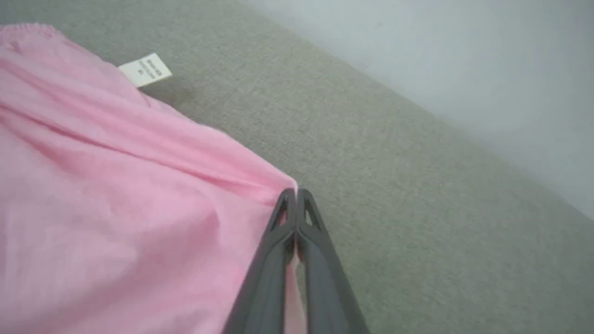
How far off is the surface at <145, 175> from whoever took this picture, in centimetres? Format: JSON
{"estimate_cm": 13.7}
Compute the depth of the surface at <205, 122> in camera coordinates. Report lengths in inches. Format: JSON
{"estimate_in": 7.1}
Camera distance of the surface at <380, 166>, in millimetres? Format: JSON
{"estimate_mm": 211}
